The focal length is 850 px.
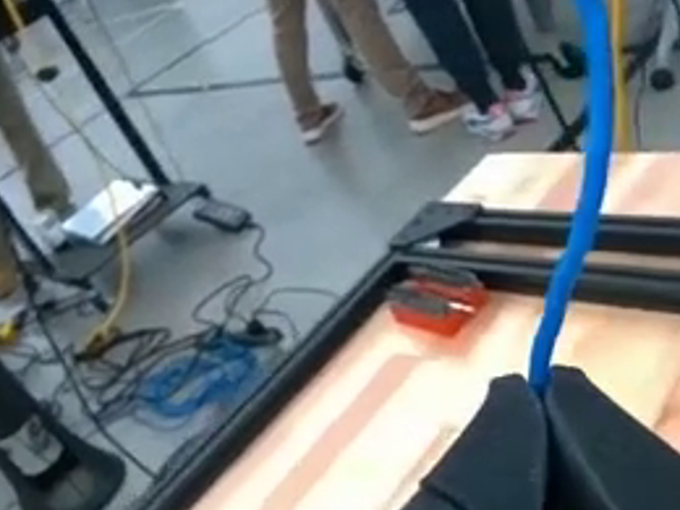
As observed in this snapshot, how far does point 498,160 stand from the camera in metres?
0.775

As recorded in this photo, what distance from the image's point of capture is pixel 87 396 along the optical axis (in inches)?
95.99

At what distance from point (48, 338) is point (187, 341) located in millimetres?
531

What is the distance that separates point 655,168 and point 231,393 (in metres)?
1.620

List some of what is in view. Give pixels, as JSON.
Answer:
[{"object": "blue cord", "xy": [600, 103]}]

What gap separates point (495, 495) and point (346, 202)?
8.789ft

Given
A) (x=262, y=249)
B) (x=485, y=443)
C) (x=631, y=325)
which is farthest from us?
(x=262, y=249)

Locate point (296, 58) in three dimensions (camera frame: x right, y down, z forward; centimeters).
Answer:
(-14.2, -71.1, 314.5)

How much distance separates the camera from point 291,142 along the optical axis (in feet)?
11.125

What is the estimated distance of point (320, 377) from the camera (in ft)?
2.065

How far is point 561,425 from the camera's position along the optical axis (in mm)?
84

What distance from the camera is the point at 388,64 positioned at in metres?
2.960

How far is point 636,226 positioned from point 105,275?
103.34 inches

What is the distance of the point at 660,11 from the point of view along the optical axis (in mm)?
2633

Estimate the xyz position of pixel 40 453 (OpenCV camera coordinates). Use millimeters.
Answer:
(-674, 457, 2051)

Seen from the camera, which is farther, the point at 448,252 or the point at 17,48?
the point at 17,48

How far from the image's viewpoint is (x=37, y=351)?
2.785 meters
